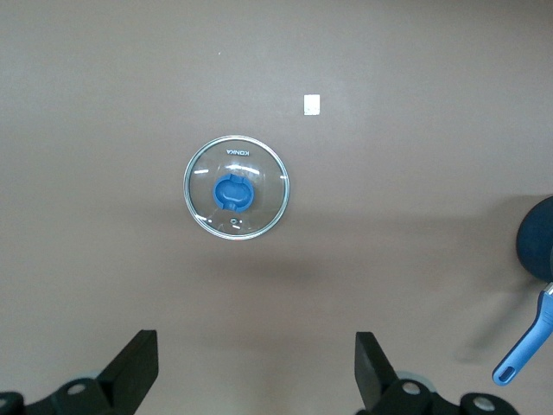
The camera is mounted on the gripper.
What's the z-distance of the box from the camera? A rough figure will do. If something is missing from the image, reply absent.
absent

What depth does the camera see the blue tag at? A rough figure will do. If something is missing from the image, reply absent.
absent

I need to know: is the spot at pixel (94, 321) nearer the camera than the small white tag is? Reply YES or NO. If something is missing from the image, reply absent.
NO

